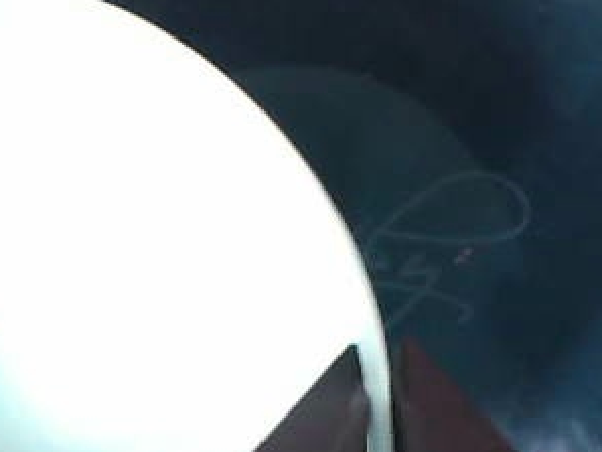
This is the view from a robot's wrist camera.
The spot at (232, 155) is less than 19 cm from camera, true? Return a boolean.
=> True
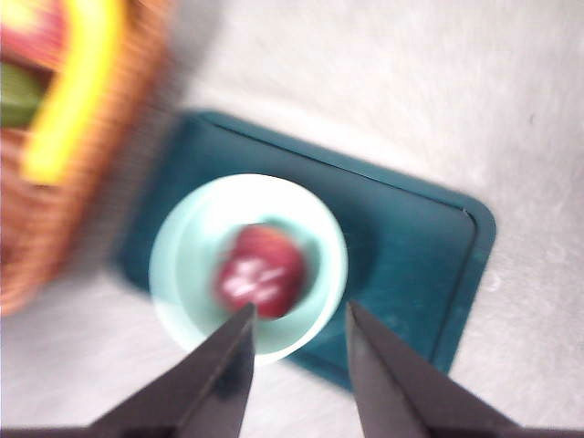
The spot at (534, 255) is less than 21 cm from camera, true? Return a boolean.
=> False
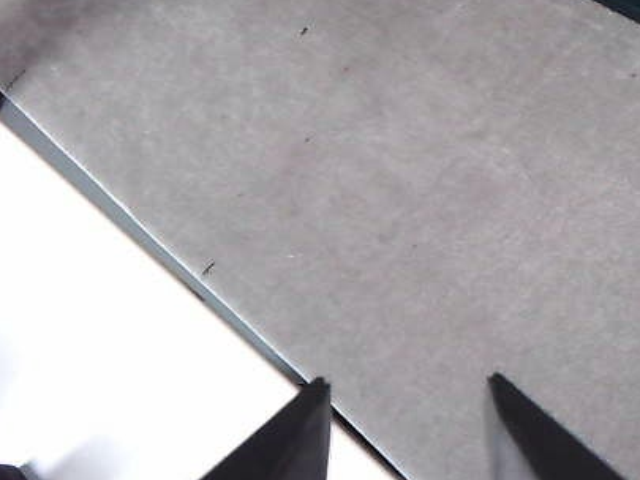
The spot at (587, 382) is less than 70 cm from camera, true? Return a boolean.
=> True
